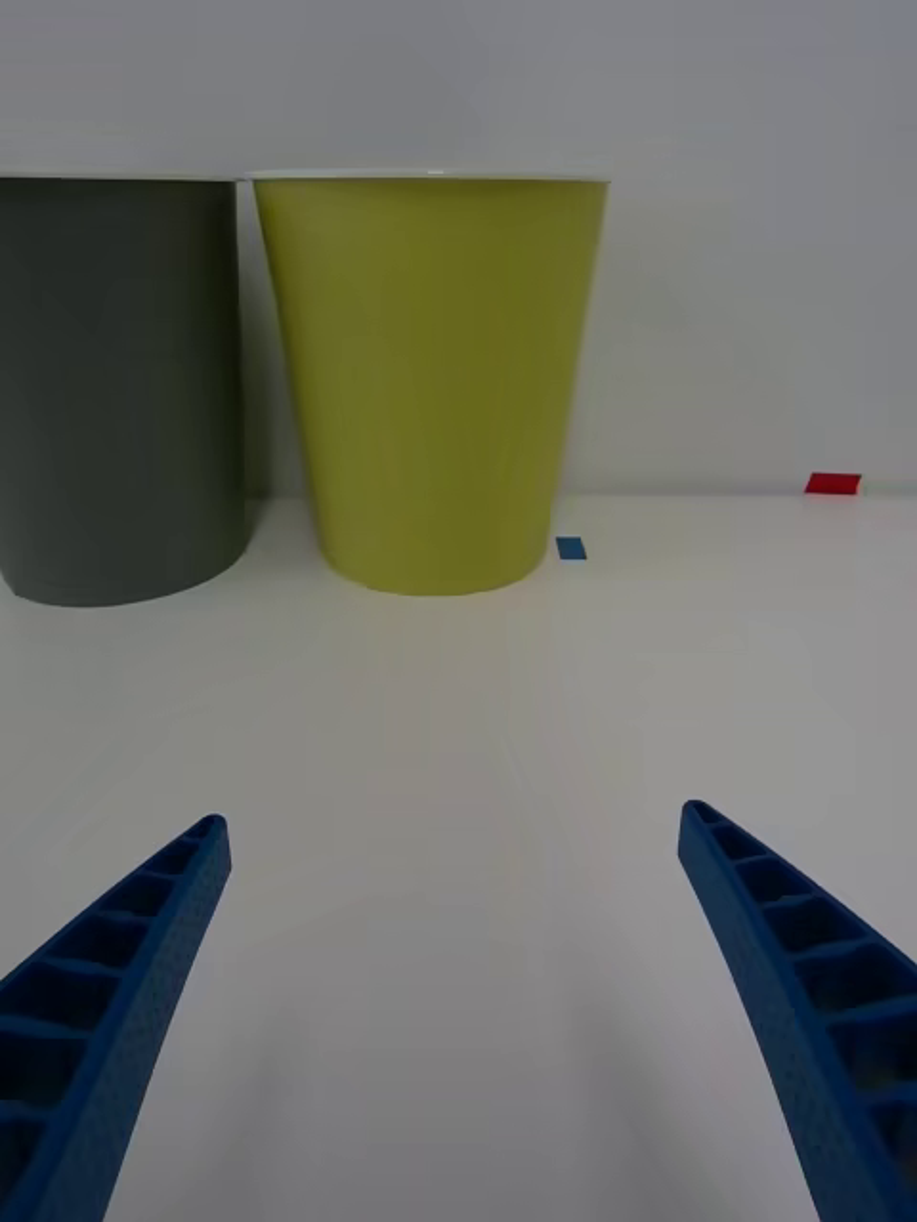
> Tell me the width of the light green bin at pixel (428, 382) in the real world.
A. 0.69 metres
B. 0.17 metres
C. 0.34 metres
B. 0.17 metres
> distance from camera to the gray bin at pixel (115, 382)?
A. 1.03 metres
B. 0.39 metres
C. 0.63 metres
B. 0.39 metres
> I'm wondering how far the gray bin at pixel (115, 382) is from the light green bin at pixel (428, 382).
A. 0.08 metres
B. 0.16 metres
B. 0.16 metres
